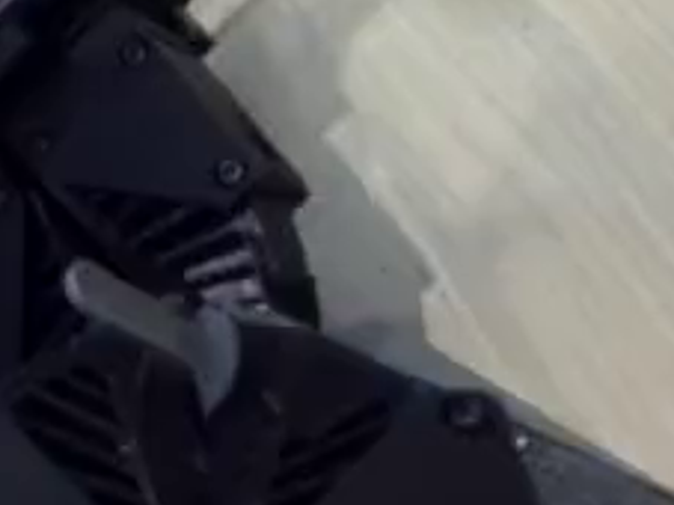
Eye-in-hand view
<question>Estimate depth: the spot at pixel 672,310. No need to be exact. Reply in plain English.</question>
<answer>The camera depth at the spot at pixel 672,310 is 11 in.</answer>
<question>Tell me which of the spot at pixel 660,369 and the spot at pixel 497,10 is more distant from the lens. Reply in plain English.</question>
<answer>Between the spot at pixel 660,369 and the spot at pixel 497,10, the greater distance from the camera belongs to the spot at pixel 497,10.</answer>
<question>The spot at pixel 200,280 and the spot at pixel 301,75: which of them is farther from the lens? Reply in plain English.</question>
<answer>Given the spot at pixel 200,280 and the spot at pixel 301,75, the farther one from the lens is the spot at pixel 301,75.</answer>
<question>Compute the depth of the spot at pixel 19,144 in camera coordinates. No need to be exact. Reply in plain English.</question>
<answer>The spot at pixel 19,144 is at a depth of 9 in.</answer>
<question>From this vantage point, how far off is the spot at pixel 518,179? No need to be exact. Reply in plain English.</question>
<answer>From where the picture was taken, the spot at pixel 518,179 is about 12 in away.</answer>
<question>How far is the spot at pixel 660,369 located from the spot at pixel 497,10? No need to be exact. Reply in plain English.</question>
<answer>Going straight from the spot at pixel 660,369 to the spot at pixel 497,10 covers 4 in.</answer>
